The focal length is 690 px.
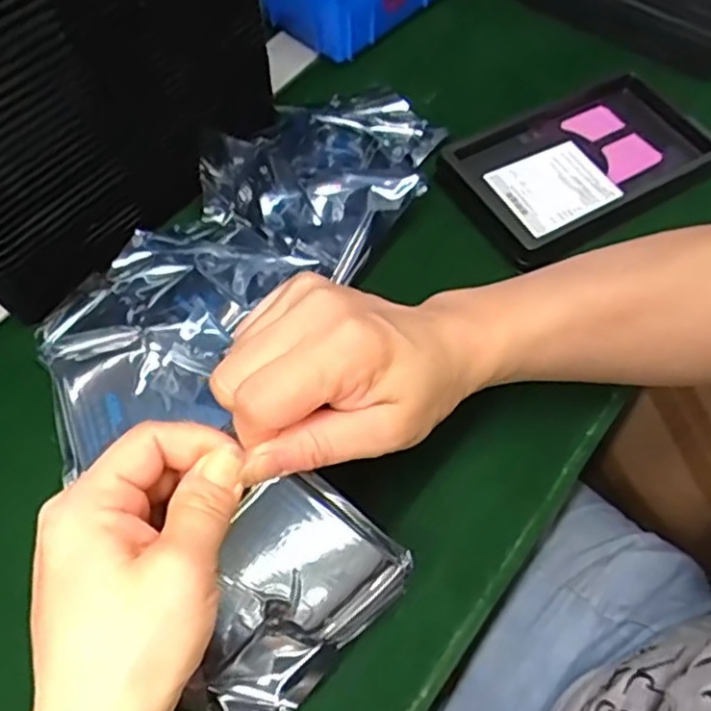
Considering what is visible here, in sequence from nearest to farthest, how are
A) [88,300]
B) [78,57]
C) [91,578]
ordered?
[91,578] → [78,57] → [88,300]

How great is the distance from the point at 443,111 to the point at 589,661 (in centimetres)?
45.9

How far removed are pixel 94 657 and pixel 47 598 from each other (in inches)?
0.97

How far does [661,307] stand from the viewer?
315 mm

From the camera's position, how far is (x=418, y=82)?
1.887 ft

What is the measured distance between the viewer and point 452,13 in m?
0.56

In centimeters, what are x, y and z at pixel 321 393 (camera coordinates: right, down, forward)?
(-1.2, 1.3, 23.7)

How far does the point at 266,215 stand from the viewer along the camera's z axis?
1.286 ft

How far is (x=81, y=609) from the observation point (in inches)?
8.43

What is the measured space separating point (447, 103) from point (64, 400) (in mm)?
413

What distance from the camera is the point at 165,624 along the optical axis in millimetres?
214

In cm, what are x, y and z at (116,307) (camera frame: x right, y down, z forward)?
(-13.4, -2.7, 38.7)

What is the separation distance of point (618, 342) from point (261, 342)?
6.57 inches

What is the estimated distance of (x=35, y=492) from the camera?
342mm

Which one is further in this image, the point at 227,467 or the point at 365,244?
the point at 365,244

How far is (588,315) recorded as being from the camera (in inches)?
12.09

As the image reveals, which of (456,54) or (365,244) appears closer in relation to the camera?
(365,244)

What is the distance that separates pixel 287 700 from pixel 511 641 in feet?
1.03

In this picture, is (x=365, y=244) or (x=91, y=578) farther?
(x=365, y=244)

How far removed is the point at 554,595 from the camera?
54.8cm

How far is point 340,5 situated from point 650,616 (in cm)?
48.0

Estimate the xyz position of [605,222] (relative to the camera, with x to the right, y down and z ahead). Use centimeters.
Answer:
(14.7, -7.8, 40.6)

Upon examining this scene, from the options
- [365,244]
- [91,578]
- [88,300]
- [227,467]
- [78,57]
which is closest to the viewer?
[91,578]
